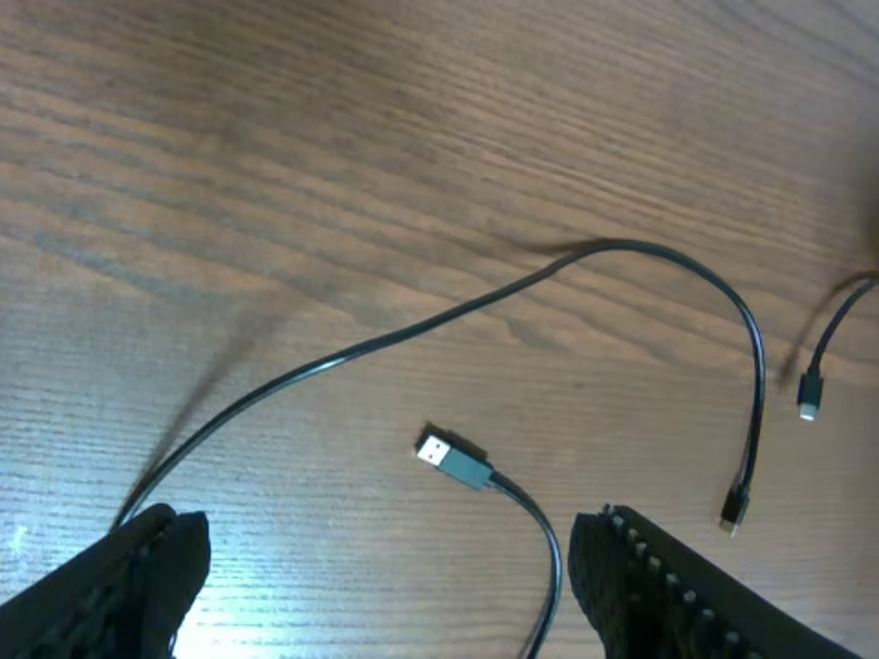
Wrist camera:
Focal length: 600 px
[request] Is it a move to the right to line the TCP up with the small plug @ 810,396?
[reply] Yes
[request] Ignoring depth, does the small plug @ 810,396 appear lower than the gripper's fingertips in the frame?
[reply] No.
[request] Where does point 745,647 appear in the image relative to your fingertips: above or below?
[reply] In the image, point 745,647 is below the fingertips.
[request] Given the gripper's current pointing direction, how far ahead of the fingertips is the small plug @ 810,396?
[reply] I'd say 0.251m.
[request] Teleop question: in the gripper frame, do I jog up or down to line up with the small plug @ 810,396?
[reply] Shift down.
